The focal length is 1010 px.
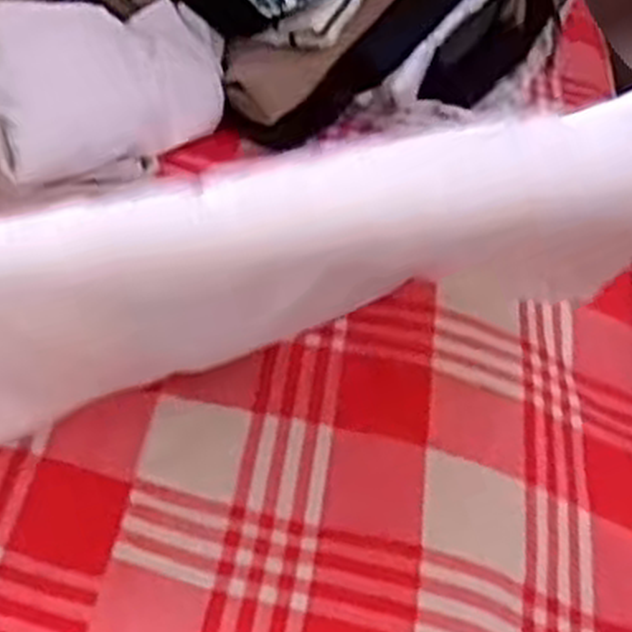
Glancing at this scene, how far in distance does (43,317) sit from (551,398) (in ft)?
0.91

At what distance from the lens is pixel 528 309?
60.0 cm

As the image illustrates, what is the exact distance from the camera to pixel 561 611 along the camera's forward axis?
18.71 inches

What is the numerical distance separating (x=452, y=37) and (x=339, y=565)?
1.305 ft

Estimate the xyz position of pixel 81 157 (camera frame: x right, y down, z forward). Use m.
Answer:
(-0.135, -0.091, 0.579)

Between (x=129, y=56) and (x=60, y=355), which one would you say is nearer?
(x=60, y=355)

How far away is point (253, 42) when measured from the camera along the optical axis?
0.66 meters

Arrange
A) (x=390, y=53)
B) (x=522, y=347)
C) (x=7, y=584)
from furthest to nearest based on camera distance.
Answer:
(x=390, y=53), (x=522, y=347), (x=7, y=584)

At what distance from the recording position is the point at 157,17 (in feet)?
2.12

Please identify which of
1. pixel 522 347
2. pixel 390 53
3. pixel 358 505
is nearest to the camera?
pixel 358 505

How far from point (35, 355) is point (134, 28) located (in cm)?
27.0

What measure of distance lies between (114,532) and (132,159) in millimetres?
251

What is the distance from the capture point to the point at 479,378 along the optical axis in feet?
1.78

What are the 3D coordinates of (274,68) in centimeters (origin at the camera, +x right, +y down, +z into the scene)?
(-2.6, -15.7, 64.2)

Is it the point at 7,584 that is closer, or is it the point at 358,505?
the point at 7,584

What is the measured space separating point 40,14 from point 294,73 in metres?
0.16

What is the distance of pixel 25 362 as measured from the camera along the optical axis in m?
0.45

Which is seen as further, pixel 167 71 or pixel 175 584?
pixel 167 71

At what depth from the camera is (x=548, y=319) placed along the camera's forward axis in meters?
0.60

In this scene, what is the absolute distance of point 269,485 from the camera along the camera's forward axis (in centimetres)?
47.4

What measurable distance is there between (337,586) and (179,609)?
2.70 inches

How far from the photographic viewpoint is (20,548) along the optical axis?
438 millimetres

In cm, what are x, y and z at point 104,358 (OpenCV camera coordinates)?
(-9.8, 2.0, 46.8)
